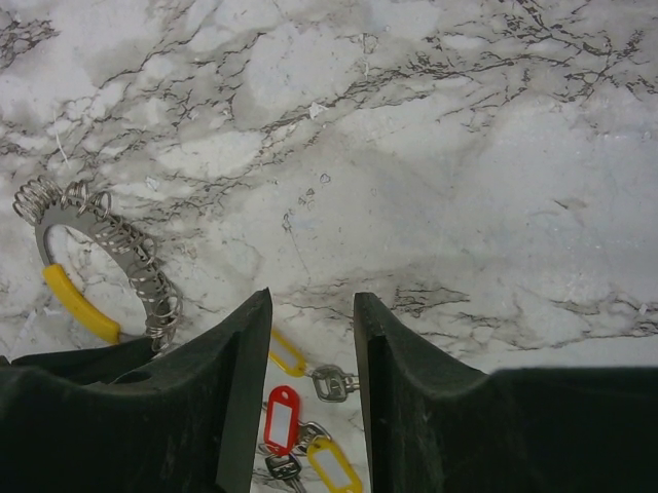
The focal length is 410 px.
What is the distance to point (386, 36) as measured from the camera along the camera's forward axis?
0.654ft

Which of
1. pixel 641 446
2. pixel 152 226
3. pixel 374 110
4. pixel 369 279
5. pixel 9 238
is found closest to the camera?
pixel 641 446

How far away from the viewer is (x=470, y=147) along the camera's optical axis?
19.8 cm

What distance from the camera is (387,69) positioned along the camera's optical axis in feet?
0.67

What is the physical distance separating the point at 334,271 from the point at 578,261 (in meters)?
0.12

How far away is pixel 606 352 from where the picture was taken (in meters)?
0.20

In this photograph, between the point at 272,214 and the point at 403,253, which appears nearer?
the point at 403,253

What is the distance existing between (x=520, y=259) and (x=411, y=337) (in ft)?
0.42

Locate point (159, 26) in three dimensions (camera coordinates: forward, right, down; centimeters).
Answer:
(23.8, -10.2, -13.2)

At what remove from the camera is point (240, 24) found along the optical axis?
0.22 meters

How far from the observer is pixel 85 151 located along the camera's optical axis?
0.28m

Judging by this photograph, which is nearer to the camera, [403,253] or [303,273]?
[403,253]

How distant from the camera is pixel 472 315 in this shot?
0.708 ft

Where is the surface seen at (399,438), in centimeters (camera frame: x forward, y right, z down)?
(6.5, 1.1, 3.1)

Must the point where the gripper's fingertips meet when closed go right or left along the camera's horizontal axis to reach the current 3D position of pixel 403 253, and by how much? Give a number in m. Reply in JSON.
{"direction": "right", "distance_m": 0.046}

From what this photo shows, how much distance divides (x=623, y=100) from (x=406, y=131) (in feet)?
0.31

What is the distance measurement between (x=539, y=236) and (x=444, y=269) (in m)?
0.05

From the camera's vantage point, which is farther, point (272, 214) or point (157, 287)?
point (157, 287)

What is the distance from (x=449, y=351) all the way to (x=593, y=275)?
0.08 m

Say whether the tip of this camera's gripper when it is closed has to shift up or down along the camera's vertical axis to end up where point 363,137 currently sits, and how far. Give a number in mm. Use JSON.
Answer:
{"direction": "up", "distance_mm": 77}

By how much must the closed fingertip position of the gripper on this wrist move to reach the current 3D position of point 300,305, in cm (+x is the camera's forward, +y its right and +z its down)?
(9.9, -1.2, 1.7)

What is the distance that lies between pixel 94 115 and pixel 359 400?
0.834 ft

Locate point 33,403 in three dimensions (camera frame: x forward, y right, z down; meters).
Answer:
(0.034, -0.025, 0.013)

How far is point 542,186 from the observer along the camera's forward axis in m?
0.19

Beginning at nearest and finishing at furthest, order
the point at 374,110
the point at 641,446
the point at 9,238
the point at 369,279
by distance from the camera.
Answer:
the point at 641,446, the point at 374,110, the point at 369,279, the point at 9,238

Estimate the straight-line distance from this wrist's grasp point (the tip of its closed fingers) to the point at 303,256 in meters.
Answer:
0.09

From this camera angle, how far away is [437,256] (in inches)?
8.46
